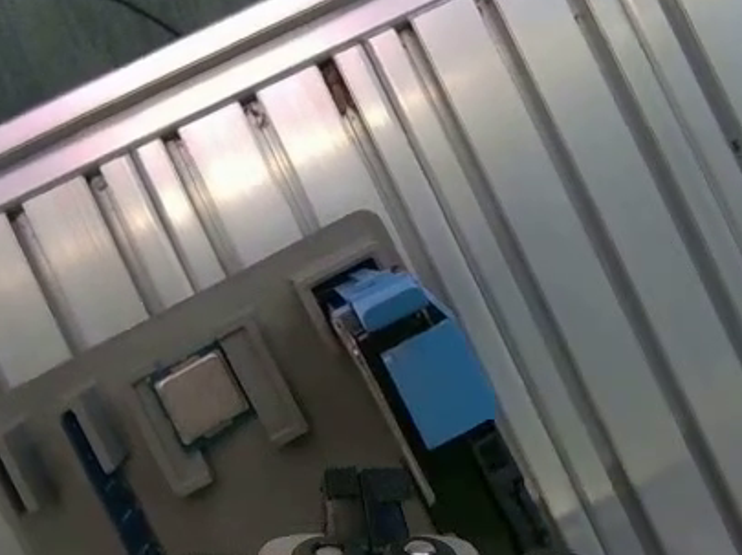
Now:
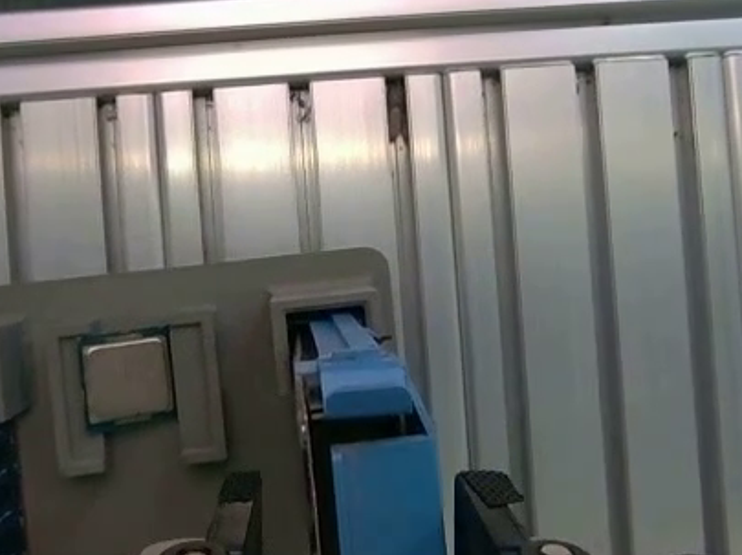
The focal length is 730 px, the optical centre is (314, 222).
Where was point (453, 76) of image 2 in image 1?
[372, 40]
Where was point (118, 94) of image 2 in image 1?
[99, 165]
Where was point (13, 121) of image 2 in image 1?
[21, 221]
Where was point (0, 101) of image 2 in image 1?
[4, 209]
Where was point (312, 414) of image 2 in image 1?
[359, 339]
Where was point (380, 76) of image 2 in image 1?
[312, 64]
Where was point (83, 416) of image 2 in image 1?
[177, 442]
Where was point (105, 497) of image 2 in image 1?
[221, 502]
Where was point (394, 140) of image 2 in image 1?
[345, 112]
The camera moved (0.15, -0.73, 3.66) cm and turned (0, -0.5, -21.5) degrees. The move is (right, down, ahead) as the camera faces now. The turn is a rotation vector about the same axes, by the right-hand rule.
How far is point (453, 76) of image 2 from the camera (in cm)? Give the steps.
Match in image 1: (372, 40)
Lens distortion: small
With the camera's turn undone = (372, 40) rotated by (0, 0.5, 21.5) degrees = (441, 75)
Parallax in x = 441 - 453 = -12 px
Pixels from centre = 441 - 314 = 127 px
Depth = (focal length * move right - pixels from centre * move ahead) / parallax = (730 * 0.15 - 127 * 3.66) / (-12) = (109.5 - 464.82) / (-12) = -355.32 / (-12) = 29.6 cm
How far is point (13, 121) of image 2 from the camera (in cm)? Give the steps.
Match in image 1: (21, 221)
Lens distortion: small
With the camera's turn undone = (21, 221) rotated by (0, 0.5, 21.5) degrees = (49, 115)
Parallax in x = 49 - 13 = 36 px
Pixels from centre = 49 - 314 = -265 px
Depth = (focal length * move right - pixels from centre * move ahead) / parallax = (730 * 0.15 - (-265) * 3.66) / 36 = (109.5 - (-969.9)) / 36 = 1079.4 / 36 = 30.0 cm
